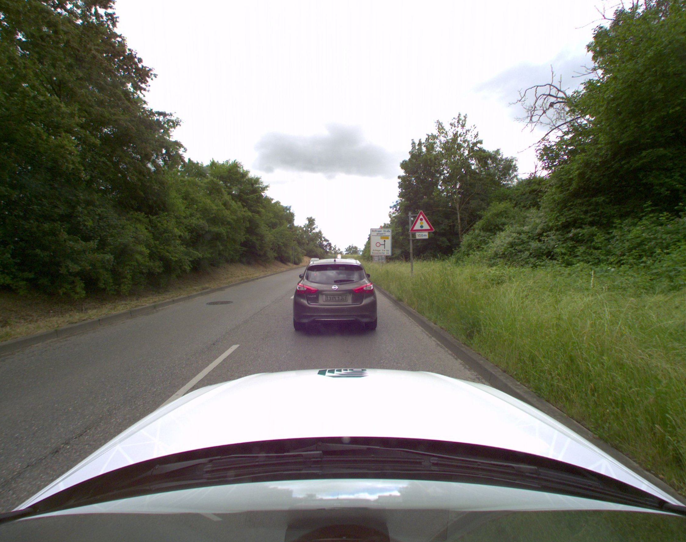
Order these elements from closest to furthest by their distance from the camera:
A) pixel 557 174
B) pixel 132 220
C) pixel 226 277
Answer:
pixel 132 220 < pixel 557 174 < pixel 226 277

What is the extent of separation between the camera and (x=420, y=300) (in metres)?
7.95

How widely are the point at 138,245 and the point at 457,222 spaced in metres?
27.0

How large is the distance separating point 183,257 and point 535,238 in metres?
16.4

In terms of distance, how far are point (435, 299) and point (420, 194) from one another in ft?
97.5

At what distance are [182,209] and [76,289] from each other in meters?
5.24

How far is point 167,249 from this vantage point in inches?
444

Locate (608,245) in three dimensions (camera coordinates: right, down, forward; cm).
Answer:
(936, -88, 1064)

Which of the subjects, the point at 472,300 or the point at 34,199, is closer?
the point at 472,300

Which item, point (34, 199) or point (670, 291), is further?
point (34, 199)

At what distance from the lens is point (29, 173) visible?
721 cm

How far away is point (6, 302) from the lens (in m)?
6.83

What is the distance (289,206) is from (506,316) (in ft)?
120

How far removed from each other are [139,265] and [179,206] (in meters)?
3.78

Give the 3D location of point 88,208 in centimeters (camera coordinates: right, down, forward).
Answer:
(-733, -179, 837)

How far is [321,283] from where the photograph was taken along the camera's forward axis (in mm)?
5983

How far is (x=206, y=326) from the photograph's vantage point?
672cm

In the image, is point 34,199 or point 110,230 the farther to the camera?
point 110,230

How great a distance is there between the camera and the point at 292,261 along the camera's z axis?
141 ft

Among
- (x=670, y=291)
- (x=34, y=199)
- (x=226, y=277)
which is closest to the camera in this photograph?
(x=670, y=291)

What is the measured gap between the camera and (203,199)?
15068 mm

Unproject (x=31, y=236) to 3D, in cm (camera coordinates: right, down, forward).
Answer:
(-820, -91, 767)

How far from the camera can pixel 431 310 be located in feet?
22.7
